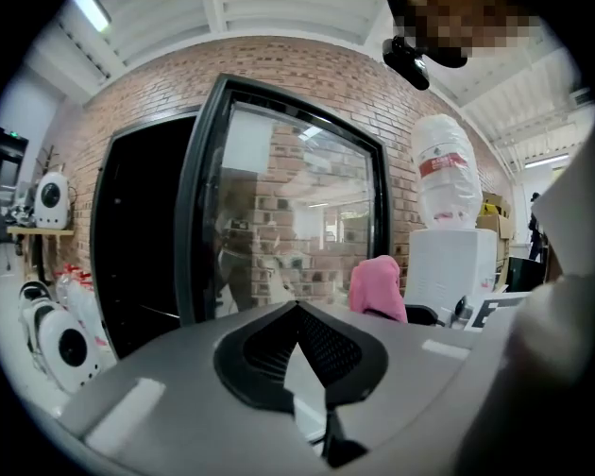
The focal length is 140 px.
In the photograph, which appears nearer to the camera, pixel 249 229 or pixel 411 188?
pixel 249 229

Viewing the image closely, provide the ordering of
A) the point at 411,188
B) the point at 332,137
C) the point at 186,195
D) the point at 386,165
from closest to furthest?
the point at 186,195
the point at 332,137
the point at 386,165
the point at 411,188

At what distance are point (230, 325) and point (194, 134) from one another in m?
0.20

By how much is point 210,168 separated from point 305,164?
0.15m

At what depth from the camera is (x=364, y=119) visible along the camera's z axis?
0.62m

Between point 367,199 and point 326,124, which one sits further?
point 367,199

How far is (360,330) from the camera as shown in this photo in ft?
0.21

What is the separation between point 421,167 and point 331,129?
0.48m

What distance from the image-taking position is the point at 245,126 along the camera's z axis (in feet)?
0.59

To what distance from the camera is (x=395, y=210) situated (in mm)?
647

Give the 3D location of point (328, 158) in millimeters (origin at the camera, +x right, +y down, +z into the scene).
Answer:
(58, -152, 245)

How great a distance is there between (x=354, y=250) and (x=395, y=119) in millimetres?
1028

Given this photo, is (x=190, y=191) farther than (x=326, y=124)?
No

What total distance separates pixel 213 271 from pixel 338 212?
0.741ft

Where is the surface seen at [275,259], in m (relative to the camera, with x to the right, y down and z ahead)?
(-0.033, 0.032, 0.212)

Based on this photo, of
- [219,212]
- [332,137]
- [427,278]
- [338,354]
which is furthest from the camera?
[427,278]

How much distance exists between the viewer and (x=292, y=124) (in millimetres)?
211

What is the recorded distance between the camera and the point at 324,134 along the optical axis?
0.24 m

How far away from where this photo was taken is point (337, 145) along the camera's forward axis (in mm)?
251

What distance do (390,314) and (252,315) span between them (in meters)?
0.17

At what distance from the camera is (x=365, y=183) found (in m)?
0.28

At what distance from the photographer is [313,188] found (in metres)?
0.23

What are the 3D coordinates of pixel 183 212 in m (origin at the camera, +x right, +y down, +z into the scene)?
(-0.121, -0.027, 0.127)
